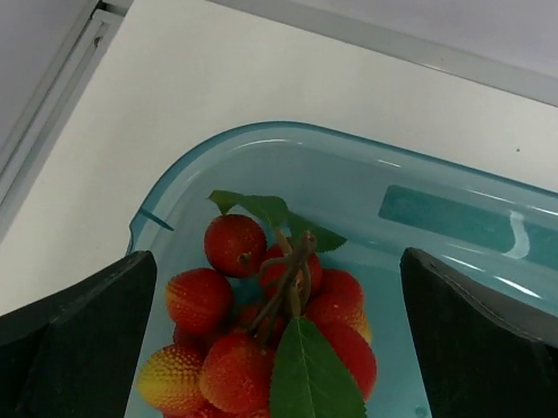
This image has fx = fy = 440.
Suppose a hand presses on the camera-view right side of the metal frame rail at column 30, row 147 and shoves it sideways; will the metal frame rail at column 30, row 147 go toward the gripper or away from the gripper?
away from the gripper
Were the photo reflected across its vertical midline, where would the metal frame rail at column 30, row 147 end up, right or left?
right
